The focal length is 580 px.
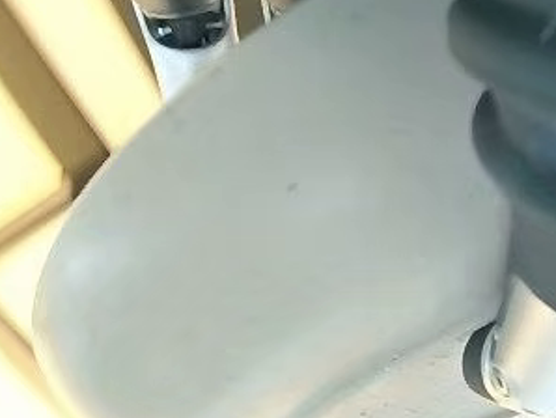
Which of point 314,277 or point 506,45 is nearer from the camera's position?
point 506,45

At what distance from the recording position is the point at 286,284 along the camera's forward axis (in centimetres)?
9.4

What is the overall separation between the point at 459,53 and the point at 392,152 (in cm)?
1.9

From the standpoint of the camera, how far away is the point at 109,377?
0.117 m

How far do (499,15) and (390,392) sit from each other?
0.104m

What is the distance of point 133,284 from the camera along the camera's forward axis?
0.105 meters

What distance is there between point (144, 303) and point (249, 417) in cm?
3.1

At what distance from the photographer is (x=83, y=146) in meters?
0.625

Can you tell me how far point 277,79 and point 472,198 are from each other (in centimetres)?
3.2

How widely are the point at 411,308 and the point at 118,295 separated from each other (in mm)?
52

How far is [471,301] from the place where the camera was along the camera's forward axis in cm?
8.9

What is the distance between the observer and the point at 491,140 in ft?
0.227

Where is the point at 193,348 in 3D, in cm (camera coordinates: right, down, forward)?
(-1.5, 2.5, 10.5)

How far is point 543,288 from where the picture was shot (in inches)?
3.08

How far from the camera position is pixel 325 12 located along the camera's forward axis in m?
0.081

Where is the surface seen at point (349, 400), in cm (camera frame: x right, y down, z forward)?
(1.4, 3.8, 11.2)

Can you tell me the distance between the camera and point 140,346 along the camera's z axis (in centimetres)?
11.0

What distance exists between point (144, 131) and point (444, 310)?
56 mm

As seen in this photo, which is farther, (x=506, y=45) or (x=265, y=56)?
(x=265, y=56)

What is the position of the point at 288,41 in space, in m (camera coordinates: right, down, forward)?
(0.002, -0.023, 0.084)

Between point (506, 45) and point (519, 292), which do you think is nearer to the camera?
point (506, 45)
